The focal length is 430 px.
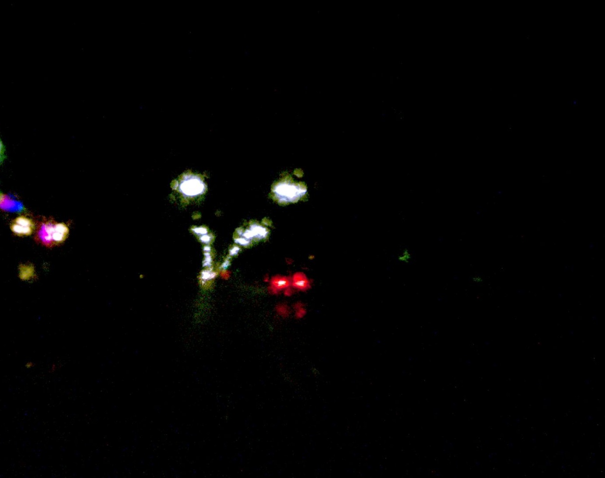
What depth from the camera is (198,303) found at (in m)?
23.3

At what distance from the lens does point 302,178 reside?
3442cm

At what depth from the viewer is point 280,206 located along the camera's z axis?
6594 centimetres

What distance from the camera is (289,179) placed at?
1353 inches

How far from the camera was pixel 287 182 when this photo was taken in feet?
113

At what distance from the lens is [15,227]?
16012 millimetres
